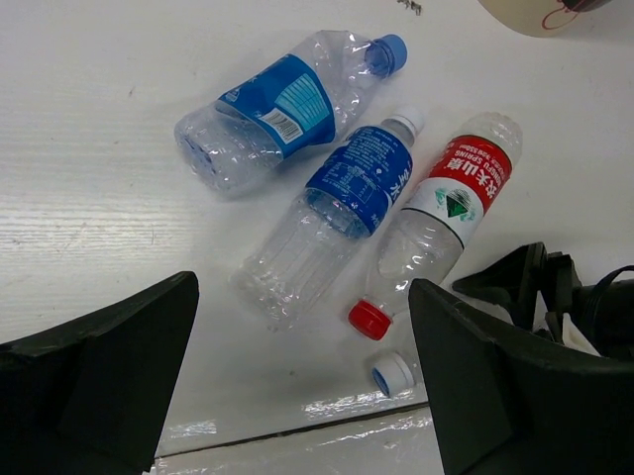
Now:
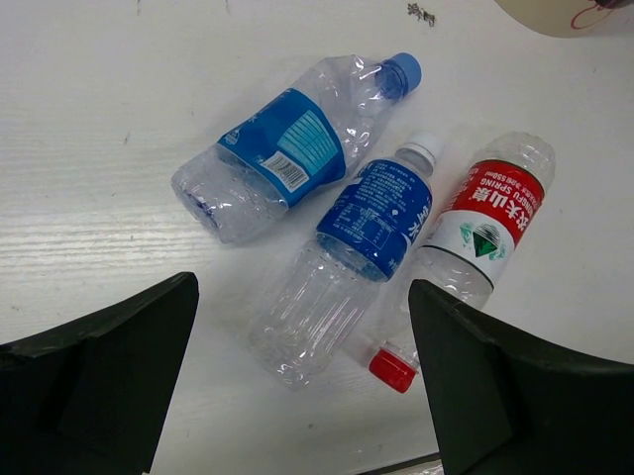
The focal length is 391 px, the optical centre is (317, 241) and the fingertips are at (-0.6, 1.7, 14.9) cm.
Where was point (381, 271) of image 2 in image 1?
[365, 225]
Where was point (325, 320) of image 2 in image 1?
[310, 268]
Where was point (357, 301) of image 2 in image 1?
[340, 250]
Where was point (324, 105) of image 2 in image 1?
[318, 71]
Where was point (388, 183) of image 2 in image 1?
[374, 145]
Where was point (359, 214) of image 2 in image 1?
[346, 171]
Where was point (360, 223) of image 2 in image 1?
[347, 178]
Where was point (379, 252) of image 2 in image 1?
[364, 206]
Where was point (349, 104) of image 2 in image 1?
[340, 75]
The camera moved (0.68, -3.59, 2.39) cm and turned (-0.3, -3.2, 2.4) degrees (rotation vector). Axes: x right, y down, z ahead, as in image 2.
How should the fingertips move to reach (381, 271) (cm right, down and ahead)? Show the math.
Match in image 1: (365, 225)
Lens distortion: small
Without the rotation = (365, 225) rotated by (0.3, 3.2, -2.4) degrees = (387, 220)
Parallax in y = 220 − 271 = -51 px
Pixels from centre = 220 − 241 = -21 px
Depth = (focal length × move down − pixels from centre × move ahead) ÷ parallax = (391 × (-3.59) − (-21) × 2.39) ÷ (-51) = (-1403.69 − (-50.19)) ÷ (-51) = -1353.5 ÷ (-51) = 26.5 cm
Right of the camera = (x − centre x) × depth ÷ focal length = (381 − 317) × 26.5 ÷ 391 = 4.3 cm
Down from the camera = (y − centre y) × depth ÷ focal length = (271 − 241) × 26.5 ÷ 391 = 2.0 cm
From the fingertips = (right, down, depth) − fingertips = (4.3, 2.0, 26.5) − (-0.6, 1.7, 14.9) = (4.9, 0.3, 11.6) cm
Between the fingers? no
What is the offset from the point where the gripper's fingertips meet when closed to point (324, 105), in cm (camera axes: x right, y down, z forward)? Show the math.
Match in image 1: (318, 71)
Lens distortion: small
Without the rotation = (318, 71) rotated by (0.3, 3.2, -2.4) degrees = (333, 68)
Parallax in y = 68 − 105 = -37 px
Pixels from centre = 68 − 241 = -173 px
Depth = (focal length × move down − pixels from centre × move ahead) ÷ parallax = (391 × (-3.59) − (-173) × 2.39) ÷ (-37) = (-1403.69 − (-413.47)) ÷ (-37) = -990.22 ÷ (-37) = 26.8 cm
Right of the camera = (x − centre x) × depth ÷ focal length = (324 − 317) × 26.8 ÷ 391 = 0.5 cm
Down from the camera = (y − centre y) × depth ÷ focal length = (105 − 241) × 26.8 ÷ 391 = -9.3 cm
From the fingertips = (right, down, depth) − fingertips = (0.5, -9.3, 26.8) − (-0.6, 1.7, 14.9) = (1.1, -11.0, 11.9) cm
Between the fingers? no
